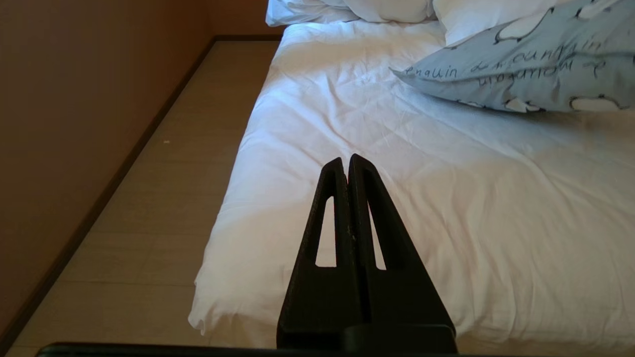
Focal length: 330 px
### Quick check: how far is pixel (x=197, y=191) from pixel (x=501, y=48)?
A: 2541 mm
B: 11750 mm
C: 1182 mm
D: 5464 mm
C

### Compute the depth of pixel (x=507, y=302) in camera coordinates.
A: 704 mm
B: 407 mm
B

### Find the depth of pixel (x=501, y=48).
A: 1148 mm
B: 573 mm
B

